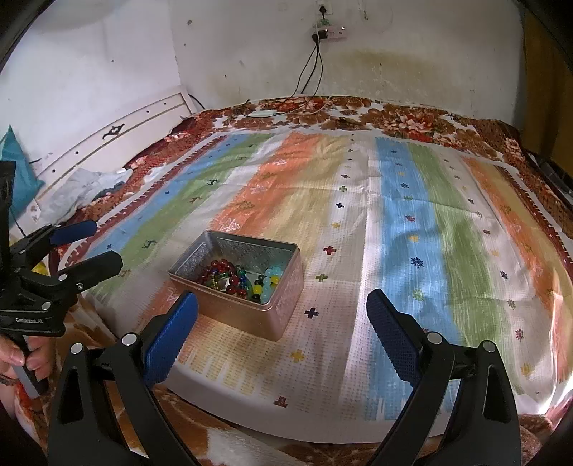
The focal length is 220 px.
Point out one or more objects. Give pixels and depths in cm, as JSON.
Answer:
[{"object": "tin", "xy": [250, 315], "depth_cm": 20.6}]

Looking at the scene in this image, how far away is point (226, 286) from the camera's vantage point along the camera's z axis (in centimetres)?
29.0

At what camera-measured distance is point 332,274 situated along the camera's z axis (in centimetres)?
29.2

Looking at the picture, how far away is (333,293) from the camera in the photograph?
26.7cm

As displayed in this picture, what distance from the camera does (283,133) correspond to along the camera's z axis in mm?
776

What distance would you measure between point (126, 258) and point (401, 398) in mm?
493

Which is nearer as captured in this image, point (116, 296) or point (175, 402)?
point (175, 402)

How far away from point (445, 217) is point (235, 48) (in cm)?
130.8

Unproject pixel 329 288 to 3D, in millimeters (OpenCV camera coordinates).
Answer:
(56, 68, 275)

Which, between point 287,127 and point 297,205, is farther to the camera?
point 287,127

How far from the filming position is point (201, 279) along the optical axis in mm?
295

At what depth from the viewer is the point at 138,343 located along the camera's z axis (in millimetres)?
62

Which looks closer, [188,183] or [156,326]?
[156,326]

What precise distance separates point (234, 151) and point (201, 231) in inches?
16.74

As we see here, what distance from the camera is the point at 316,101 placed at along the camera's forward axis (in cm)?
97.8

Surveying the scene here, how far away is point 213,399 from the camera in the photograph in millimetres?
176

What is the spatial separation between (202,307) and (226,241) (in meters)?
0.095

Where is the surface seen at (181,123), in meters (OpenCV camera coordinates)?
(-0.621, -0.665, 1.089)
